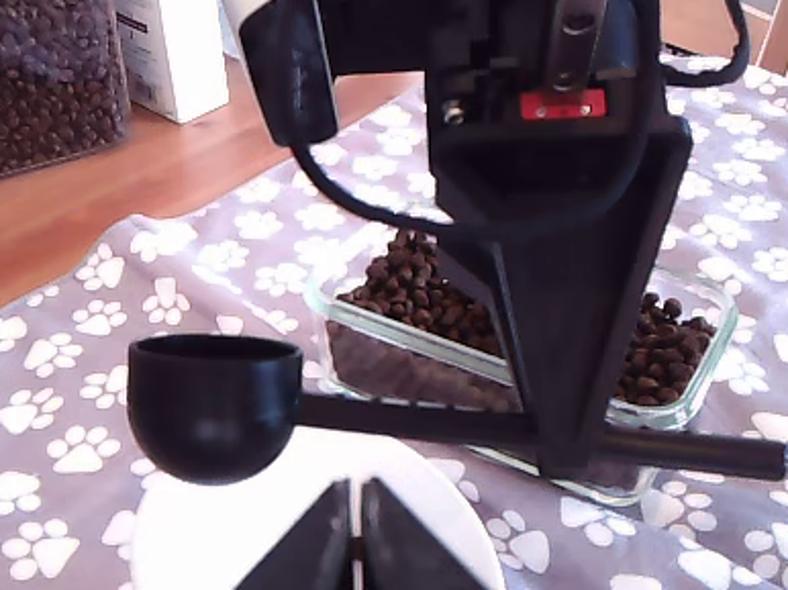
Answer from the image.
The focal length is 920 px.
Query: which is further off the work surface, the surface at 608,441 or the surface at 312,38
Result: surface at 312,38
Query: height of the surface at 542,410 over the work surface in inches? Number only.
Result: 6.8
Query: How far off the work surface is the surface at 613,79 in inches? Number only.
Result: 9.3
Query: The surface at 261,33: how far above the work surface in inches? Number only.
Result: 9.4
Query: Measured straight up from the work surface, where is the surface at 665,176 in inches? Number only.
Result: 8.4
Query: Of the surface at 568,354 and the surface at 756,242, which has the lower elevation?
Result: surface at 756,242
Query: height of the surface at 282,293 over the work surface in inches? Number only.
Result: 0.0
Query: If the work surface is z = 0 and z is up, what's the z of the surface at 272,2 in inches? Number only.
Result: 9.7
